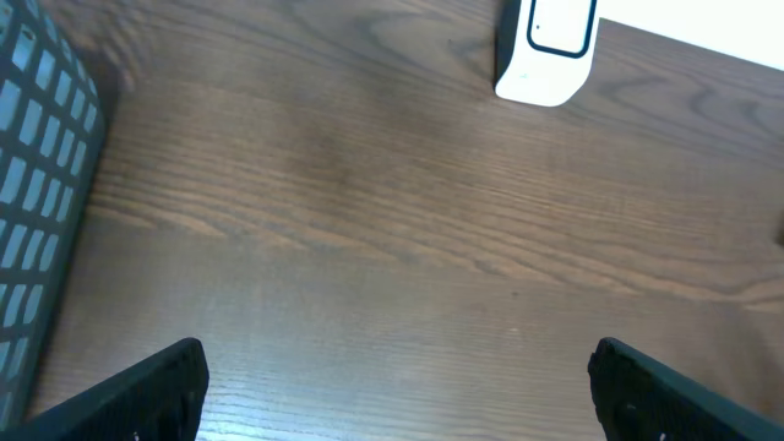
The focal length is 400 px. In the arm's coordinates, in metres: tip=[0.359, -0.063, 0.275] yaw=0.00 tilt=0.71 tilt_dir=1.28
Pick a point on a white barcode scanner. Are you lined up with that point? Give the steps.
White barcode scanner: at (545, 42)
Spot straight below the gripper: (317, 323)
Gap right in the image ~ 0.208 m
Gap up in the image ~ 0.279 m
Image right, in the arm's axes = (cos(yaw), sin(yaw)) = (cos(0.00), sin(0.00)) = (1.000, 0.000)
Image up, in the arm's axes = (-sin(yaw), cos(yaw)) = (0.000, 1.000)
Move = gap right * image right + gap up * image up = 0.208 * (1.000, 0.000) + 0.279 * (0.000, 1.000) = (0.208, 0.279) m
New position = tip + move = (0.359, -0.063) + (0.208, 0.279) = (0.567, 0.216) m
Distance to move = sqrt(0.208**2 + 0.279**2) = 0.348 m
Lined up (within 0.02 m)? 0.348 >= 0.02, so no
